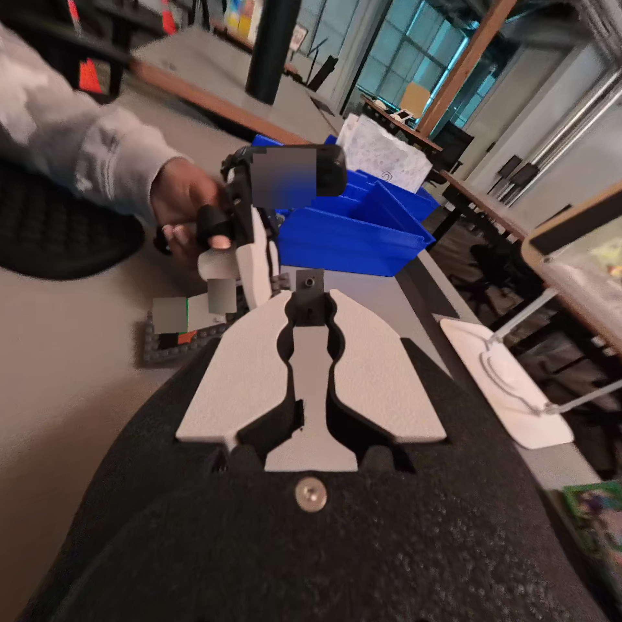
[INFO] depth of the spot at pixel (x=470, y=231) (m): 4.8
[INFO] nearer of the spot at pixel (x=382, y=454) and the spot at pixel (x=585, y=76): spot at pixel (x=382, y=454)
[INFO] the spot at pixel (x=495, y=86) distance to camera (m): 4.5
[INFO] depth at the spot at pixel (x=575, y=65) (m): 3.5
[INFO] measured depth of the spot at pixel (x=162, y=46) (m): 0.7
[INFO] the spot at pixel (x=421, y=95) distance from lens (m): 2.7
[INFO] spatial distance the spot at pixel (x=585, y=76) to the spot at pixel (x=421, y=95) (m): 3.0
